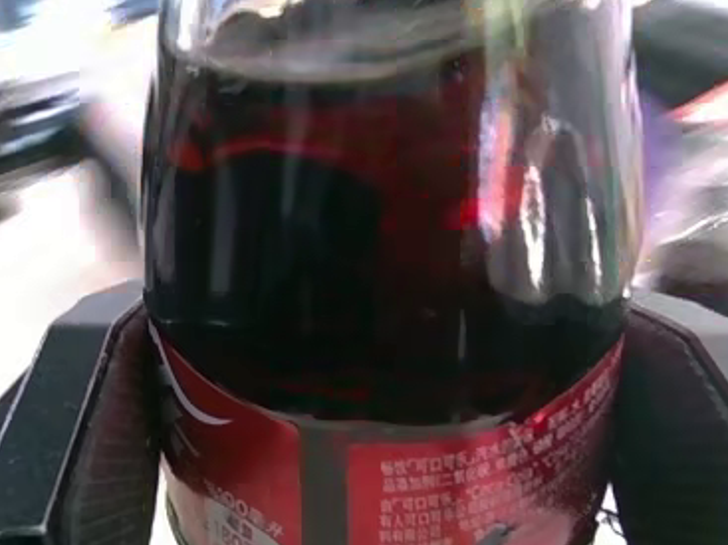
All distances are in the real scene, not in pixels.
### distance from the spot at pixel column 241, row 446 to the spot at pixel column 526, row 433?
Approximately 25 mm.

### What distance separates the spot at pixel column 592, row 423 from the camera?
That's 76 mm.

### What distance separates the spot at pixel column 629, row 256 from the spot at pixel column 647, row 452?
It comes to 20 mm.

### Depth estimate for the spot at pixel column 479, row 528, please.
Looks like 72 mm.

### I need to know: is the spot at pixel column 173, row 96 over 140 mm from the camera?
No.

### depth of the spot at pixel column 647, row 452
Estimated at 79 mm.

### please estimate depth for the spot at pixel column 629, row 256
Around 75 mm.

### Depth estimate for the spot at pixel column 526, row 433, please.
It's 70 mm away.

